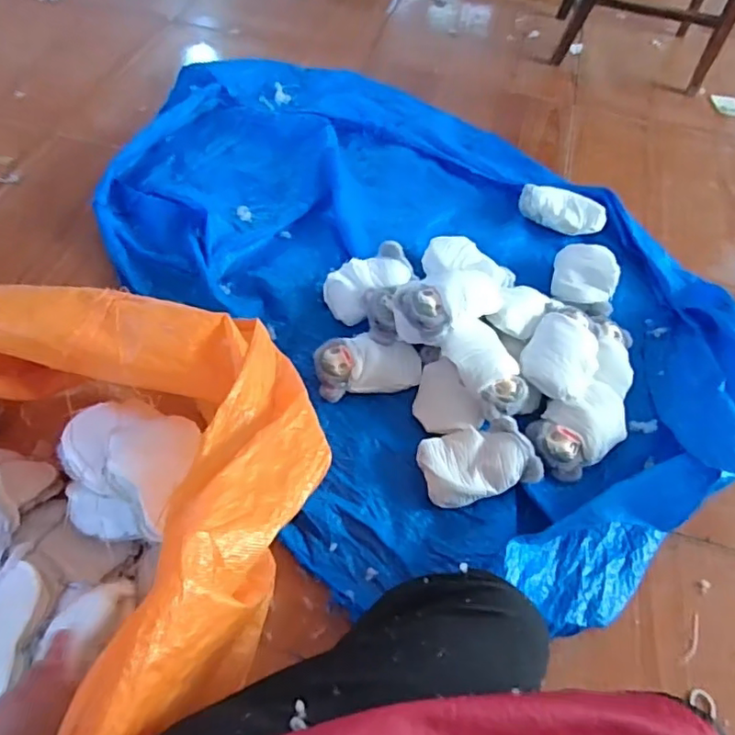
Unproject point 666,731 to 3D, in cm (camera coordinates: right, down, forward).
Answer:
(25.0, 30.5, 48.8)

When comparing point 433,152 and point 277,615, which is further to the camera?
point 433,152

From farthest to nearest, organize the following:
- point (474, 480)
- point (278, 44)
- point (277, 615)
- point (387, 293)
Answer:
1. point (278, 44)
2. point (387, 293)
3. point (474, 480)
4. point (277, 615)

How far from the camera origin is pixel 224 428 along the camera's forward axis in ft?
2.22

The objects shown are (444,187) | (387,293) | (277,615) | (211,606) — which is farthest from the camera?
(444,187)

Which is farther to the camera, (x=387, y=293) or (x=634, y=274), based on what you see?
(x=634, y=274)

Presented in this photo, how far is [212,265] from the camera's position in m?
1.13

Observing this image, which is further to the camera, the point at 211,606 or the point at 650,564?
the point at 650,564

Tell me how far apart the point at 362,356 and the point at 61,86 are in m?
1.10

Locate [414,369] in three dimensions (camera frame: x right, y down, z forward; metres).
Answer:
(0.083, 0.004, 1.023)

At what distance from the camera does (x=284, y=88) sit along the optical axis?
145.1 centimetres

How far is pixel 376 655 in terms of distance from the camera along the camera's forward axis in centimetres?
48.8

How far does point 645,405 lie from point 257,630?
769mm

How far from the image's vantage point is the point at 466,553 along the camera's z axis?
85.0 cm

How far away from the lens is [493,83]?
4.902ft

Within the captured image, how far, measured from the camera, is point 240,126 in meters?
1.40

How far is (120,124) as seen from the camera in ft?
4.69

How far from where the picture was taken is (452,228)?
49.78 inches

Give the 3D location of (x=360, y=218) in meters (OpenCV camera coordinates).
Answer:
(-0.015, -0.324, 1.264)

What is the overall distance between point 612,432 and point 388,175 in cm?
76.7

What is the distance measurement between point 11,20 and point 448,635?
6.501ft

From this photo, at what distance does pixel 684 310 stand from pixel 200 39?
4.724ft

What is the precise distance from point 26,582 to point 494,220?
1.05 m
